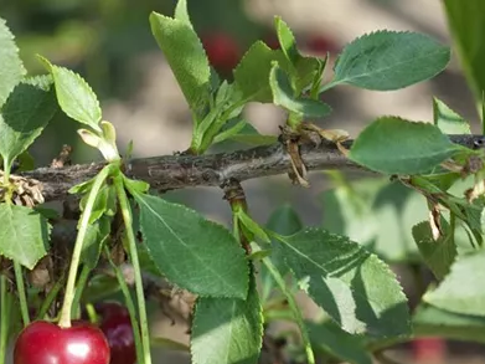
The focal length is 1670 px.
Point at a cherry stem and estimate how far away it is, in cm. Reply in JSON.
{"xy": [80, 244], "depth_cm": 37.0}
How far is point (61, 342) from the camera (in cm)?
37.2
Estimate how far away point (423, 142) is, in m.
0.358
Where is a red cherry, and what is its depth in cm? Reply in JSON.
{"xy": [61, 363], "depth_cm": 37.0}
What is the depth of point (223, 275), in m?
0.373
